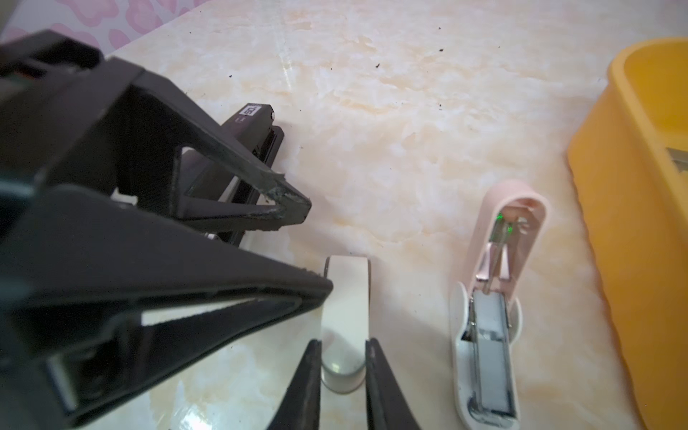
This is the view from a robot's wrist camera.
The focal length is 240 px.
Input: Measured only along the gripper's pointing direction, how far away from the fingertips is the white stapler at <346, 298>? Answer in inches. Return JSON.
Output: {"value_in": 1.0}
